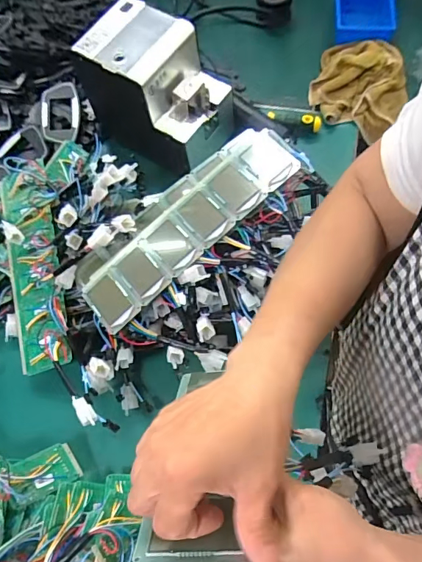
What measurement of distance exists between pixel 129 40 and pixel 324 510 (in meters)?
0.65

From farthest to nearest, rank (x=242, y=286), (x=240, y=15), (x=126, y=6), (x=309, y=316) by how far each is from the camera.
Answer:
(x=240, y=15) > (x=126, y=6) > (x=242, y=286) > (x=309, y=316)

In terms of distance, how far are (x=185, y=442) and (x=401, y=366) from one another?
17.9 cm

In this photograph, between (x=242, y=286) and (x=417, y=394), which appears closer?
(x=417, y=394)

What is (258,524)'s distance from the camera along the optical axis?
0.20 meters

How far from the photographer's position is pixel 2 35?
835 mm

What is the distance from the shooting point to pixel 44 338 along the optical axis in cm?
55.5

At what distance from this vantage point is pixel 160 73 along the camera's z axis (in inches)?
25.90

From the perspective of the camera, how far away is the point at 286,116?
0.76m

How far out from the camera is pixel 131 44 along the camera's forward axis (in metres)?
0.67

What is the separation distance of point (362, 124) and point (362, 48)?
129 millimetres

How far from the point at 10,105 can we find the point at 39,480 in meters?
0.61

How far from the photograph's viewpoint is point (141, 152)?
760mm

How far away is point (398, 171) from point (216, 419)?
211mm

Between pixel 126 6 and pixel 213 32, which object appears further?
pixel 213 32

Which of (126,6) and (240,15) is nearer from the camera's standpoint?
(126,6)

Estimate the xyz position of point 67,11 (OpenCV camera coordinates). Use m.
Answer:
(-0.249, -0.456, 0.928)

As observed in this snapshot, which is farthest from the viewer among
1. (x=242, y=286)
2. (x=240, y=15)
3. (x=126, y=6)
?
(x=240, y=15)

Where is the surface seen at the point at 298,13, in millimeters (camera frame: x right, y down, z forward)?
(175, -473, 916)

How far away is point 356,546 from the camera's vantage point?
8.11 inches

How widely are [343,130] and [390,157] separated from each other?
0.48 m

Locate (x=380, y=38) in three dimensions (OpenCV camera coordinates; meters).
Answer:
(0.295, -0.385, 0.799)

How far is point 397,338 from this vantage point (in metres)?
0.29
